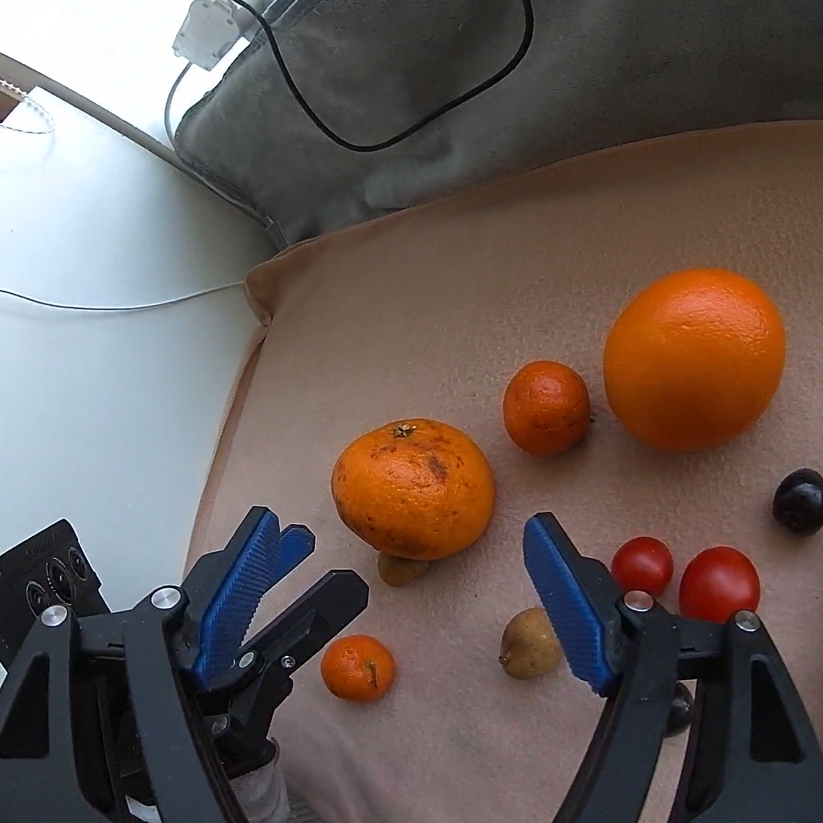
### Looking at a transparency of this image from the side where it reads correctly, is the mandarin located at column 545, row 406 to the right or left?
Right

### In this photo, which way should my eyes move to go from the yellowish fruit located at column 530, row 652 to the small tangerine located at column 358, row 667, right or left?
Left

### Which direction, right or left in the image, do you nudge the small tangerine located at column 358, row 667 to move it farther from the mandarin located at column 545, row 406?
Left

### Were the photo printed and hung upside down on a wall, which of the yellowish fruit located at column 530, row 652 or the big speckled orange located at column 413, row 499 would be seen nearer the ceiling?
The yellowish fruit

